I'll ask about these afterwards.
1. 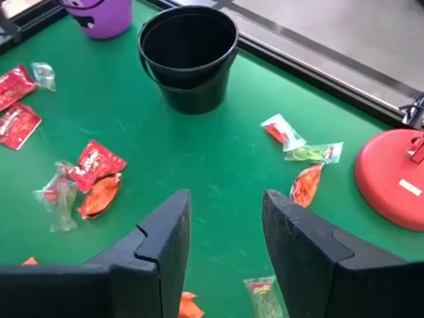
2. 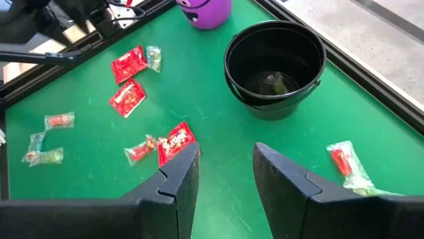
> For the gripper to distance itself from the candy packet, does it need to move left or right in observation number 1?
Left.
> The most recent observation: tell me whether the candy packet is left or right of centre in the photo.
Left.
